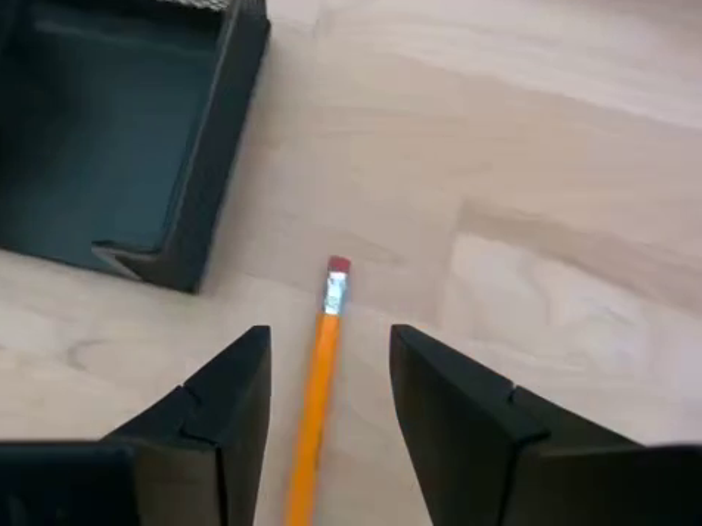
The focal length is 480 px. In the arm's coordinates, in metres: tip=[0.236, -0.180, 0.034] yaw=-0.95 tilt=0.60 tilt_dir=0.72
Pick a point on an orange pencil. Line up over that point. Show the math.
Orange pencil: at (316, 386)
Spot straight below the gripper: (324, 354)
Gap right in the picture ≈ -0.003 m
Gap up in the picture ≈ -0.010 m
Picture right, in the arm's axes = (cos(yaw), sin(yaw)) = (cos(-0.95), sin(-0.95)) = (0.582, -0.813)
Picture up, in the arm's axes = (-sin(yaw), cos(yaw)) = (0.813, 0.582)
Move = gap right * picture right + gap up * picture up = -0.003 * (0.582, -0.813) + (-0.010) * (0.813, 0.582) = (-0.010, -0.003) m
New position = tip + move = (0.236, -0.180) + (-0.010, -0.003) = (0.226, -0.183) m
Length of the move = sqrt((-0.010)^2 + (-0.003)^2) = 0.010 m
Already lined up (within 0.02 m)? 0.010 < 0.02, so yes
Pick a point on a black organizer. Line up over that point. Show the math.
Black organizer: at (30, 128)
Spot straight below the gripper: (324, 354)
Gap right in the picture ≈ -0.107 m
Gap up in the picture ≈ 0.081 m
Picture right, in the arm's axes = (cos(yaw), sin(yaw)) = (cos(-0.95), sin(-0.95)) = (0.582, -0.813)
Picture up, in the arm's axes = (-sin(yaw), cos(yaw)) = (0.813, 0.582)
Move = gap right * picture right + gap up * picture up = -0.107 * (0.582, -0.813) + 0.081 * (0.813, 0.582) = (0.004, 0.134) m
New position = tip + move = (0.236, -0.180) + (0.004, 0.134) = (0.240, -0.046) m
Length of the move = sqrt(0.004^2 + 0.134^2) = 0.134 m
Already lined up (within 0.02 m)? 0.134 >= 0.02, so no
